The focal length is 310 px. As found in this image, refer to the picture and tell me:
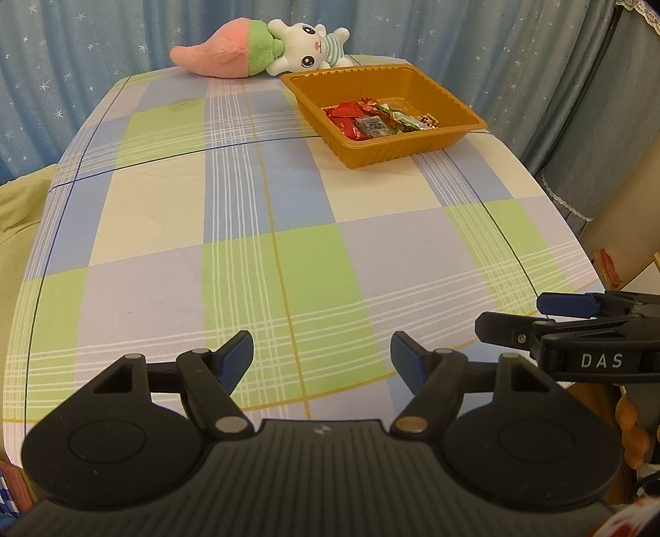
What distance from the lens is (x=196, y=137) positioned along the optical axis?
42.0 cm

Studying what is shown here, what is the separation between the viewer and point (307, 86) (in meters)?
0.443

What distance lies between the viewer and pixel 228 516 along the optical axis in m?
0.035

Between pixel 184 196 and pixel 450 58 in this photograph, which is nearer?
pixel 184 196

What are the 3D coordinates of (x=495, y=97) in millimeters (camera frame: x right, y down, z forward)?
(739, -702, 1031)

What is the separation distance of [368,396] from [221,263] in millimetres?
191

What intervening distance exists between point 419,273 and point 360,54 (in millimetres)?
754

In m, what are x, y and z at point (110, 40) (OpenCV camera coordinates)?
(-0.565, -0.589, 0.505)

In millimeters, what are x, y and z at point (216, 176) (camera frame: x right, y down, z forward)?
(-138, -111, 374)

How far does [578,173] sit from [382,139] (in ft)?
3.978

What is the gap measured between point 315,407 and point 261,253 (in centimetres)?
16.2

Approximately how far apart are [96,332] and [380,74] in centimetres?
57.8

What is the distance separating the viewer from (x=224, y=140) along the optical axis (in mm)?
419

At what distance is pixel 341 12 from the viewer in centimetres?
66.6

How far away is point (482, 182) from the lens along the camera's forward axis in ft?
1.383

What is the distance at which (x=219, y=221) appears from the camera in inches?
13.14

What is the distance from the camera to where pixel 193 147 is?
406 millimetres

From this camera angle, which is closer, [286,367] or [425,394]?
[425,394]

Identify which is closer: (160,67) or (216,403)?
(216,403)

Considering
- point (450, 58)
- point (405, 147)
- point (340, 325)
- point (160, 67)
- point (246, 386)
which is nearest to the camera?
point (246, 386)

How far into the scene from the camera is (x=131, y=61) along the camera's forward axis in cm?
58.3

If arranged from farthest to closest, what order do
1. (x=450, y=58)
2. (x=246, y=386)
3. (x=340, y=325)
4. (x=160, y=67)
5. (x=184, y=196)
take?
(x=450, y=58) → (x=160, y=67) → (x=184, y=196) → (x=340, y=325) → (x=246, y=386)

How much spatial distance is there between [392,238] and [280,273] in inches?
5.20
